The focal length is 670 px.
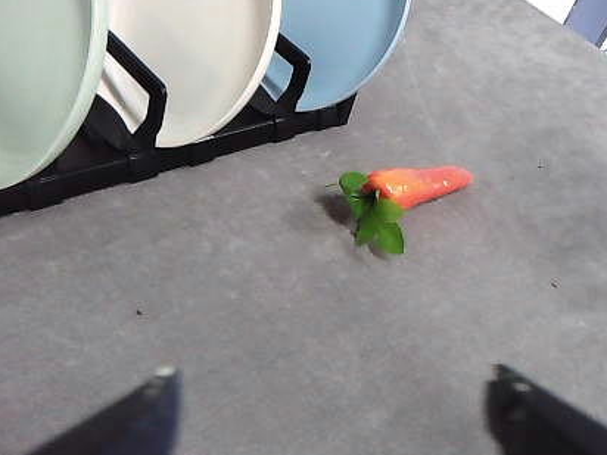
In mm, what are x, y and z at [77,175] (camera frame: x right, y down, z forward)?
(-162, -37, 494)

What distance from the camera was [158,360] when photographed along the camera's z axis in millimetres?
415

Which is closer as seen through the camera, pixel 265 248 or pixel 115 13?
pixel 265 248

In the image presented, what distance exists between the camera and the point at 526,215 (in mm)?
635

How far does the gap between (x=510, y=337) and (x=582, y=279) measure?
0.410 feet

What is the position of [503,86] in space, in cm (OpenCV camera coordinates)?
(24.6, -17.5, 82.4)

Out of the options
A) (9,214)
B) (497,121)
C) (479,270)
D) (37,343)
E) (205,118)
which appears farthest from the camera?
(497,121)

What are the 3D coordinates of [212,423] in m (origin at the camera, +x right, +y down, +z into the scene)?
(-0.053, 0.115, 0.392)

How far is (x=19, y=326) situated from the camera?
0.41 metres

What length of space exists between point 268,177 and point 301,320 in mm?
159

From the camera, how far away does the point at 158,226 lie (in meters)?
0.50

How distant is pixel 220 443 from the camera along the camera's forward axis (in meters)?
0.38

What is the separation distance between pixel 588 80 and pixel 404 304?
57.0 centimetres

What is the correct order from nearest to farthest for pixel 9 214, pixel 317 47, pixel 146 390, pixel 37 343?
pixel 146 390 < pixel 37 343 < pixel 9 214 < pixel 317 47

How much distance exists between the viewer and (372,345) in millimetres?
463

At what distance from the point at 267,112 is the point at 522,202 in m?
0.26

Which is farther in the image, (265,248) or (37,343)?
(265,248)

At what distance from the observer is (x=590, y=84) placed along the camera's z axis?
0.89m

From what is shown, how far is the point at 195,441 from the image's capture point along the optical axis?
38.2cm

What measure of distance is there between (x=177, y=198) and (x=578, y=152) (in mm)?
471

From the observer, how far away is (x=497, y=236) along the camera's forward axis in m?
0.60

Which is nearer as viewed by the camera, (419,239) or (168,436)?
(168,436)

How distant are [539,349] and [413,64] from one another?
1.375 feet
